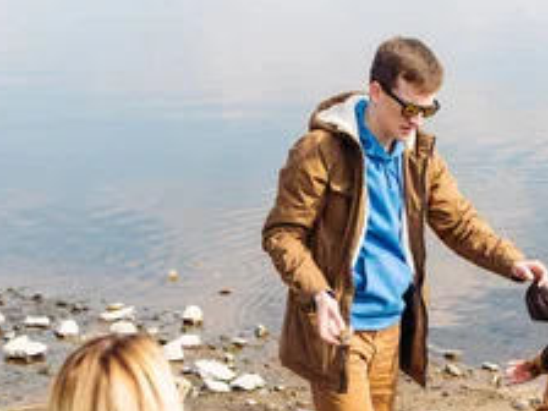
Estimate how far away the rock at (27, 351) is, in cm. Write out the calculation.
Endpoints: (3, 346), (47, 352)
Real span ≈ 39.3 cm
Span in pixels = √((47 - 3)² + (352 - 346)²) = 44 px
Focal length ≈ 1390 px
Depth = focal length · real span / span in pixels = 1390 · 39.3 / 44 = 1241.5 cm
